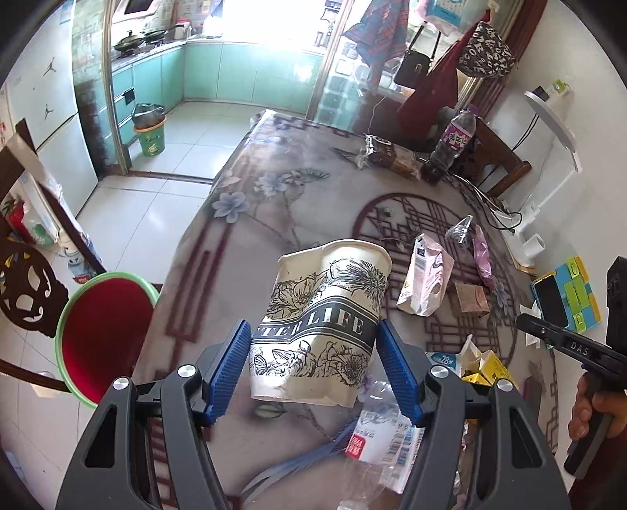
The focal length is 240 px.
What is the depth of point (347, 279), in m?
0.110
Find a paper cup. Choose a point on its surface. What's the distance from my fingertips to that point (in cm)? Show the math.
Where the fingertips would meet: pixel (313, 327), depth ~ 13.1 cm
Paper cup: pixel (312, 344), depth ~ 9.6 cm
Ahead = object depth - fingertip depth = 9.6 - 13.1 = -3.5 cm
Right of the fingertips ~ 0.0 cm
Down from the fingertips ~ -0.2 cm
Distance = sqrt(ahead**2 + right**2 + down**2) = sqrt((-3.5)**2 + 0.0**2 + (-0.2)**2) = 3.5 cm
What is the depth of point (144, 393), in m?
0.062
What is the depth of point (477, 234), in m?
0.441
